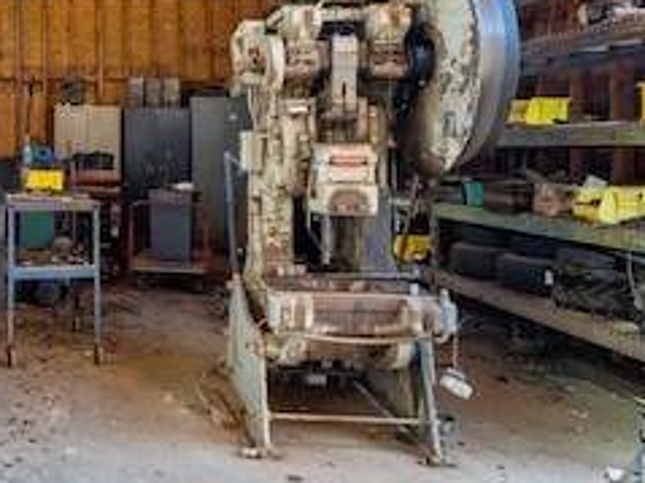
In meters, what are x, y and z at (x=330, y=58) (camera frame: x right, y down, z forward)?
(0.01, -0.86, 3.34)

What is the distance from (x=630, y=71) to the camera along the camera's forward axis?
16.5 feet

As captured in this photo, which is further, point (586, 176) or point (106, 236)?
point (106, 236)

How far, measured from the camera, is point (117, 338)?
16.5ft

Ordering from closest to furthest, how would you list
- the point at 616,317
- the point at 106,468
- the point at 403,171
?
1. the point at 106,468
2. the point at 403,171
3. the point at 616,317

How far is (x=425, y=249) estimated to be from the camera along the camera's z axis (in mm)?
5866

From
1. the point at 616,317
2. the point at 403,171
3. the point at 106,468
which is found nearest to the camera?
the point at 106,468

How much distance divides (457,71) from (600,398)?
230 cm

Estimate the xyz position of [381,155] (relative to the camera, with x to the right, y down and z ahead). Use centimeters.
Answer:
(24, -42, 351)

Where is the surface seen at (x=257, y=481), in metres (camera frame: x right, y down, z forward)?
(-0.30, 0.99, 3.00)

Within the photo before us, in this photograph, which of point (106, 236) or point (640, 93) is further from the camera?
point (106, 236)

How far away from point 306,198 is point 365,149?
38 centimetres

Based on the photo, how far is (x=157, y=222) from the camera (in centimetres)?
677

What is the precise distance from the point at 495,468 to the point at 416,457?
1.04ft

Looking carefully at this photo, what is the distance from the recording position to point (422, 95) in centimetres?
345

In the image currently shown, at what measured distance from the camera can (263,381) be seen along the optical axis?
10.8 feet

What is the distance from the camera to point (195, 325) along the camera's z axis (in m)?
5.60

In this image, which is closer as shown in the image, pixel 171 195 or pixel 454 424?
pixel 454 424

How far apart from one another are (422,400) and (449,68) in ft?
5.02

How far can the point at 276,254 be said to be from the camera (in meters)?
3.61

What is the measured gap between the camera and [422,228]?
6621 mm

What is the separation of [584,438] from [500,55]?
6.41ft

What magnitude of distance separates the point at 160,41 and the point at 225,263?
3607 mm
